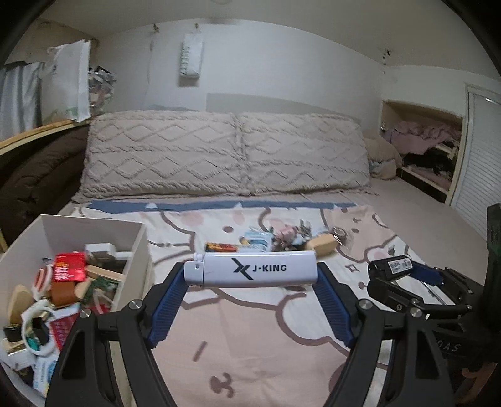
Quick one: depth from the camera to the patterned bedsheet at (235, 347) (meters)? Estimated at 0.216 m.
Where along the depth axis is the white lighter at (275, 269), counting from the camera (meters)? It's roughly 0.103 m from the lens.
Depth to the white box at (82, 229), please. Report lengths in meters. The camera is 0.250 m from the white box at (82, 229).
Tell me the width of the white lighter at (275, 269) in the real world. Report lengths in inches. I'd put it at 0.7 in.
